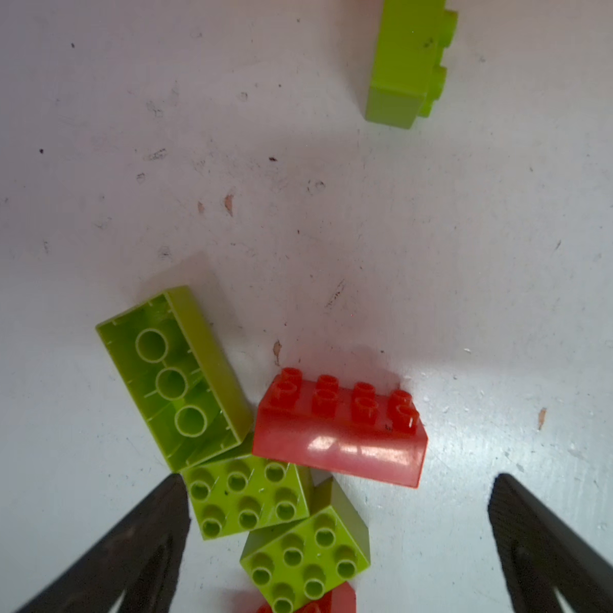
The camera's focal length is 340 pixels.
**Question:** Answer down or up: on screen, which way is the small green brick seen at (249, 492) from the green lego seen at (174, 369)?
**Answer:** down

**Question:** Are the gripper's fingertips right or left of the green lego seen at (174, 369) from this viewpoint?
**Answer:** right

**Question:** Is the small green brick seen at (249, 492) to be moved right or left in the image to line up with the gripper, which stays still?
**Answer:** right

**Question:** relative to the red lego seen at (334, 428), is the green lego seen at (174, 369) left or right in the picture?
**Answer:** left

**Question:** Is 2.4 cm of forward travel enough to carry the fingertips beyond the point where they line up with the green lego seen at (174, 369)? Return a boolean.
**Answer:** false

